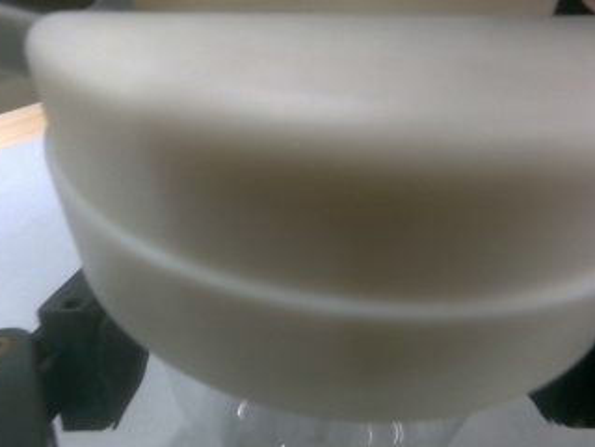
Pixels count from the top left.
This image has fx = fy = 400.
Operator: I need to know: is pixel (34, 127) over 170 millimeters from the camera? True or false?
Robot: true
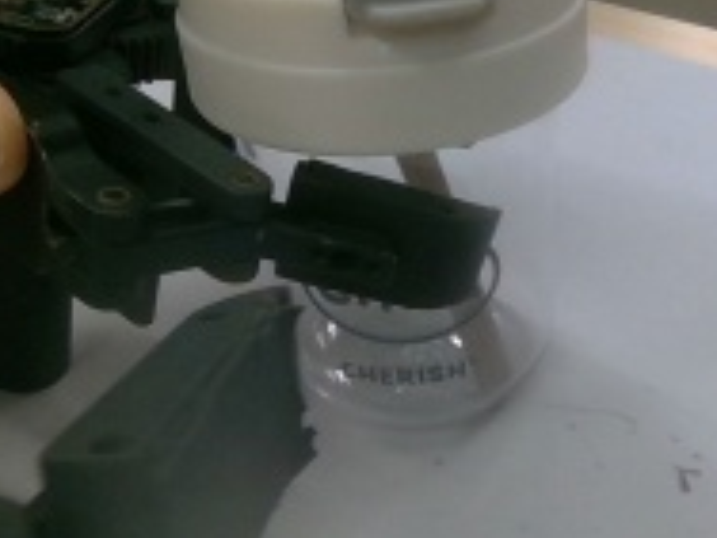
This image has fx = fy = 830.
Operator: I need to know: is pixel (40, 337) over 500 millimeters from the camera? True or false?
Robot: false
